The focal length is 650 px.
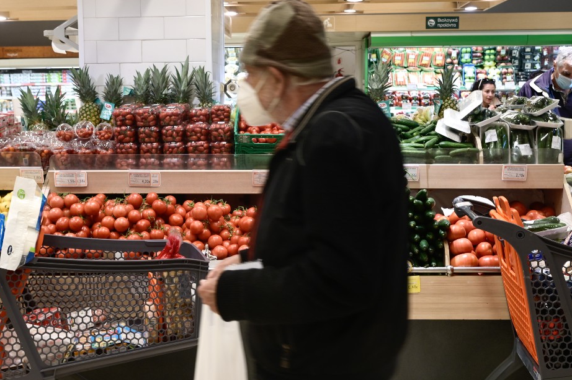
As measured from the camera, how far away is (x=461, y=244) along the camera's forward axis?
10.3 feet

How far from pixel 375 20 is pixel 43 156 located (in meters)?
6.53

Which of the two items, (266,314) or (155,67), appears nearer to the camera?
(266,314)

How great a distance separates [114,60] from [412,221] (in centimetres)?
306

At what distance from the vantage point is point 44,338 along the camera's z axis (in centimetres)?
238

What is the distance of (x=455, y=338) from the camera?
10.1ft

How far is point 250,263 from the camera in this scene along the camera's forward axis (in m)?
1.41

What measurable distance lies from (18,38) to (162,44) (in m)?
9.77

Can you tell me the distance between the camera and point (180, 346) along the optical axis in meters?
2.38

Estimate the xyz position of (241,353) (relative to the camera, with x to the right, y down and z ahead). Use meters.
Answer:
(-0.11, 0.40, 1.61)

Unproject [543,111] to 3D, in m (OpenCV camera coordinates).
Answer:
(1.52, -0.47, 3.90)

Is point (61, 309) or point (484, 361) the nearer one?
point (61, 309)

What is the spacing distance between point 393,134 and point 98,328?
1458mm

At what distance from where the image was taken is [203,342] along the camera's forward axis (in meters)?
1.63

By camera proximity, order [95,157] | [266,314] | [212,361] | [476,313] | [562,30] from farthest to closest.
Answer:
[562,30], [95,157], [476,313], [212,361], [266,314]

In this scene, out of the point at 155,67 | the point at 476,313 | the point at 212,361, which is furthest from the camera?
the point at 155,67

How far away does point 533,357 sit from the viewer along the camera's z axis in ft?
8.14

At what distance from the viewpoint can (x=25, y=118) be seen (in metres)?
4.42

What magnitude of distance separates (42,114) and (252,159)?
1732 millimetres

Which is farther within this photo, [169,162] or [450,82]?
[450,82]

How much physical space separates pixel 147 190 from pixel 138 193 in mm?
61

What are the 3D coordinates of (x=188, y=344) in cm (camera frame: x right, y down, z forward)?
(-36, 56, 238)

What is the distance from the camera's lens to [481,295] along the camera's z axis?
114 inches
